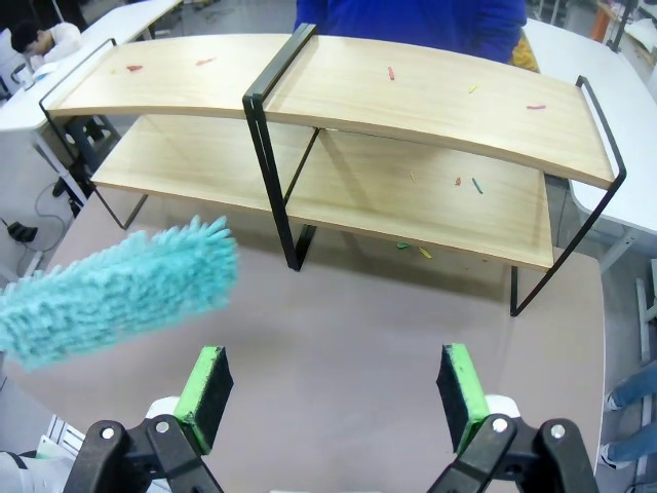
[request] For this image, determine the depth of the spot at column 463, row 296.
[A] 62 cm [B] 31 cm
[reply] [A] 62 cm
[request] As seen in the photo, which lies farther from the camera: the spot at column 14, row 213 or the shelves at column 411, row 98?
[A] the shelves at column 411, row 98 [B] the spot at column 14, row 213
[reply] [B] the spot at column 14, row 213
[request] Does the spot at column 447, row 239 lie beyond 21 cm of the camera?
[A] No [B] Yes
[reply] [B] Yes
